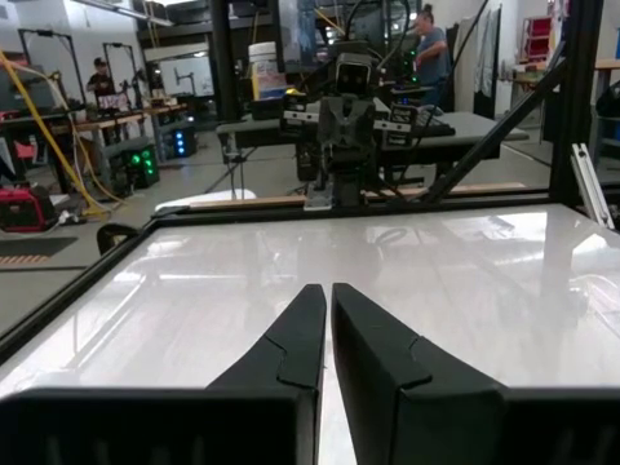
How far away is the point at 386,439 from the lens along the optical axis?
0.07 m

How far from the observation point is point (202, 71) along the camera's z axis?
499.4cm

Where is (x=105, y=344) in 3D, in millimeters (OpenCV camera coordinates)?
(-216, 118, 429)

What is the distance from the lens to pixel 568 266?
1.662 ft

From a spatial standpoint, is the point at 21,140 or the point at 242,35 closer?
the point at 242,35

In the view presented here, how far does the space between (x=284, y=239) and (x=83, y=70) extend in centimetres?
524.6

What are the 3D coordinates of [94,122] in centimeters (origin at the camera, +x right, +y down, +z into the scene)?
(-227.3, -116.8, 431.1)

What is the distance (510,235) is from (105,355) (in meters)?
0.55

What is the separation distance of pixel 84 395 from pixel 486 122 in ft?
4.58

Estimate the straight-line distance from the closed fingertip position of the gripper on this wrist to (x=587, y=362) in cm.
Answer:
33.8

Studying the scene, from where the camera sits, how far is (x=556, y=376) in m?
0.34

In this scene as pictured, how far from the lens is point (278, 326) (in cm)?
8.0

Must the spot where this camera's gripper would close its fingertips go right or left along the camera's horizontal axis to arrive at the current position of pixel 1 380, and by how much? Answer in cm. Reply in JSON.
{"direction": "left", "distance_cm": 30.0}

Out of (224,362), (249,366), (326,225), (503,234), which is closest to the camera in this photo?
(249,366)

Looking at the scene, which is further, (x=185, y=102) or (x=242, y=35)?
(x=185, y=102)

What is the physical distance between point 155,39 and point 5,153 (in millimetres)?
2187

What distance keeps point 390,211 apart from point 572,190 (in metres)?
0.29

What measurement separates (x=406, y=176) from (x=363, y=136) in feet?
1.83

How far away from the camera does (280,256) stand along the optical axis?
60.9 cm

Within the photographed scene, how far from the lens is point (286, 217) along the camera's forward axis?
0.77 m

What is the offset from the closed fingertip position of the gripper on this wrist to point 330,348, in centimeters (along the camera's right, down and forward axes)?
(1.3, 8.6, 27.5)

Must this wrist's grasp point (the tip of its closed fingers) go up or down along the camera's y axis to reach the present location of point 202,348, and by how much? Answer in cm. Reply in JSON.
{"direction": "down", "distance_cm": 9.5}

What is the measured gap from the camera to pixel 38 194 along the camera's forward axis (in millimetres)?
3557

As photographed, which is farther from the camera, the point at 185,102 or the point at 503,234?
the point at 185,102

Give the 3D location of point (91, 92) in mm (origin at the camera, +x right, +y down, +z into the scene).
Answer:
(-2512, -1608, 4674)

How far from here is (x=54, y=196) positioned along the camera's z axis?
4.04 meters

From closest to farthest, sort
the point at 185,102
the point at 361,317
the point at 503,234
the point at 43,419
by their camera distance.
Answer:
the point at 43,419, the point at 361,317, the point at 503,234, the point at 185,102
